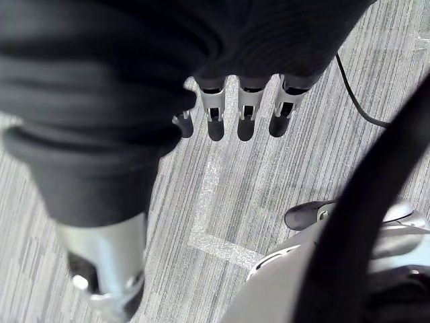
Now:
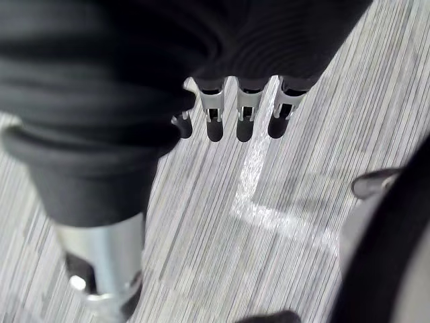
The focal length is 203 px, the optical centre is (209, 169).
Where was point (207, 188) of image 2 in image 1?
[169, 221]
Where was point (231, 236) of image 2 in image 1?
[190, 265]
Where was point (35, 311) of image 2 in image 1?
out of view
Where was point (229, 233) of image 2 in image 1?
[188, 262]
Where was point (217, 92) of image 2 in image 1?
on the gripper
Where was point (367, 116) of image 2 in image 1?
[300, 153]
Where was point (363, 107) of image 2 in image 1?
[296, 145]
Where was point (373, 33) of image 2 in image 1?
hidden
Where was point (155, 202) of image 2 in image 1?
hidden
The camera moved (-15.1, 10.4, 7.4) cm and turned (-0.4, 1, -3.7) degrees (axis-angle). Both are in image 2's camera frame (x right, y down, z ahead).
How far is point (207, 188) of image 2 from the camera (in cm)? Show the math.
In image 1: (169, 221)
Lens distortion: small
Without the rotation = (169, 221) rotated by (0.4, -1, 3.7) degrees = (162, 217)
Parallax in x = 162 − 207 = -45 px
Pixels from centre = 162 − 209 = -47 px
Depth = (focal length × move right − pixels from centre × move ahead) ÷ parallax = (203 × (-15.1) − (-47) × 7.4) ÷ (-45) = (-3065.3 − (-347.8)) ÷ (-45) = -2717.5 ÷ (-45) = 60.4 cm
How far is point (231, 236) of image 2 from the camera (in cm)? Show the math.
In image 1: (190, 265)
Lens distortion: small
Without the rotation = (190, 265) rotated by (0.4, -1, 3.7) degrees = (180, 262)
Parallax in x = 180 − 231 = -51 px
Pixels from centre = 180 − 209 = -29 px
Depth = (focal length × move right − pixels from centre × move ahead) ÷ parallax = (203 × (-15.1) − (-29) × 7.4) ÷ (-51) = (-3065.3 − (-214.6)) ÷ (-51) = -2850.7 ÷ (-51) = 55.9 cm
